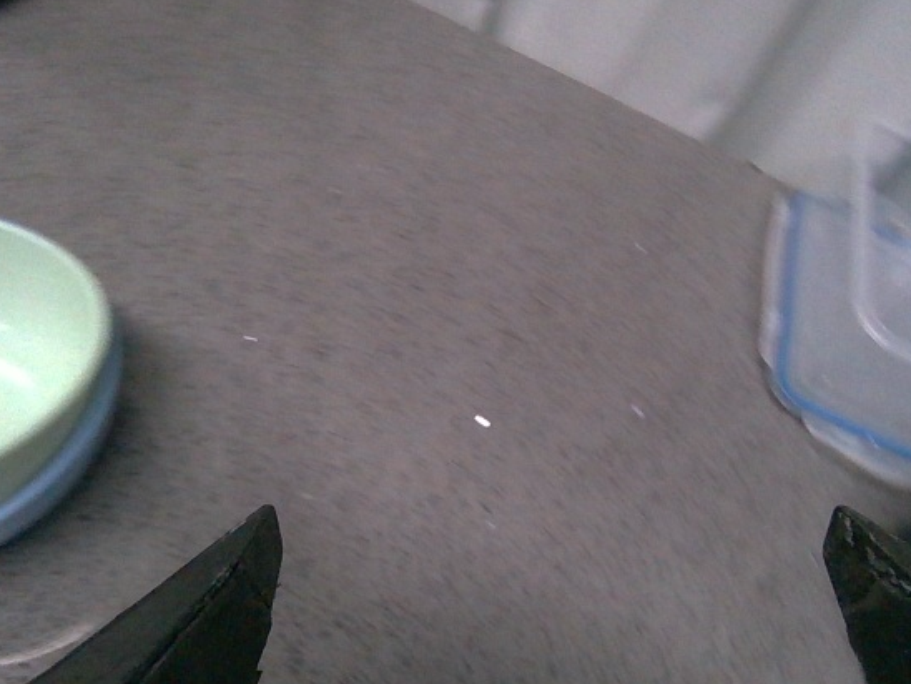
<question>The gripper needs to line up with the green bowl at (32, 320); what side-to-side move does that take?</question>
<answer>182 mm to the left.</answer>
<question>would 80 mm of forward travel leave the gripper short of the green bowl</question>
<answer>Yes.</answer>
